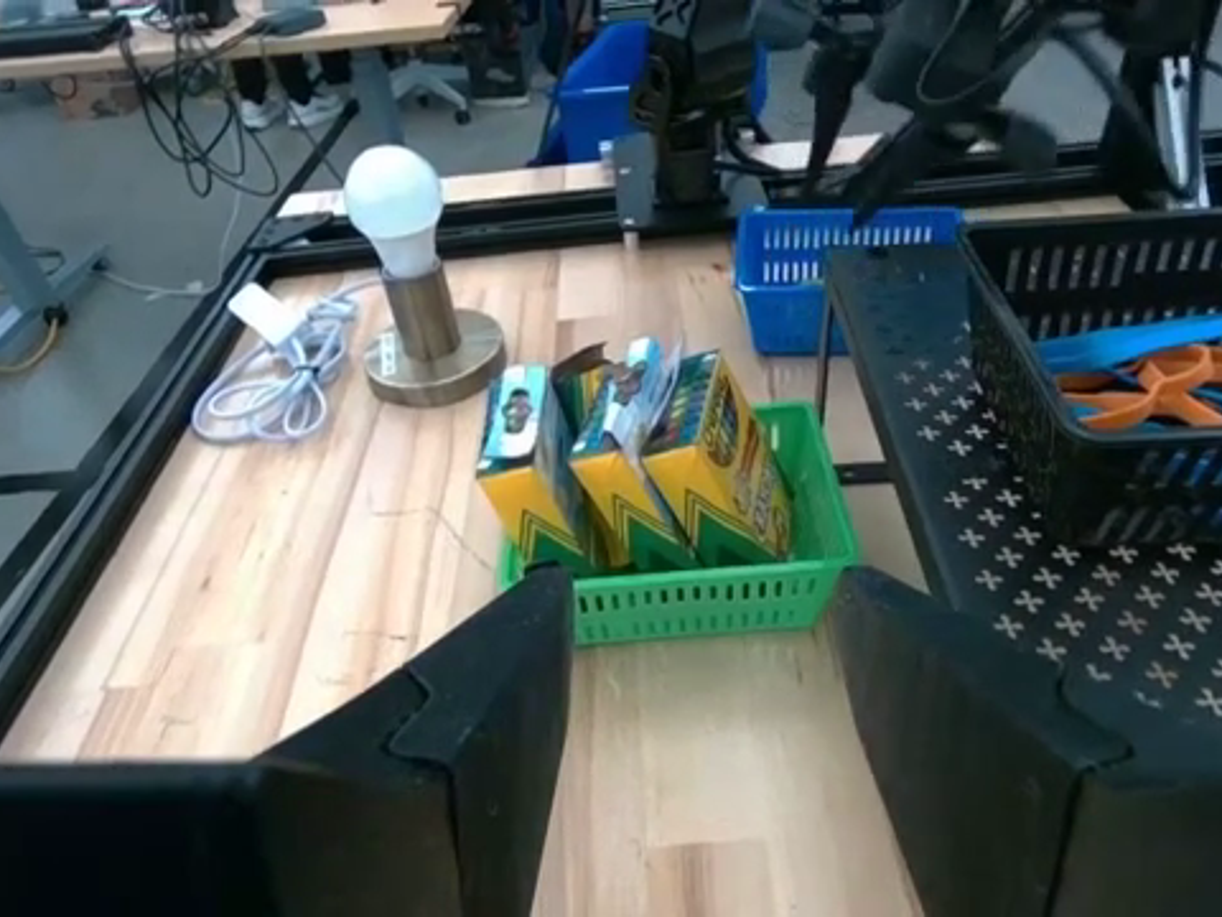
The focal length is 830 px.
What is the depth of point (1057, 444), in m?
0.22
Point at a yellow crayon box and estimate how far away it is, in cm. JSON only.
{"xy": [711, 457], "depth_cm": 35.0}
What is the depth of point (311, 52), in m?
1.64
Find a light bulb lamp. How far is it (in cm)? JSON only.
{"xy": [434, 357], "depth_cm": 55.3}
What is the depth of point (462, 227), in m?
0.71
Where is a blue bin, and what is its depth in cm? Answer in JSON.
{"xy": [785, 238], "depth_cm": 57.3}
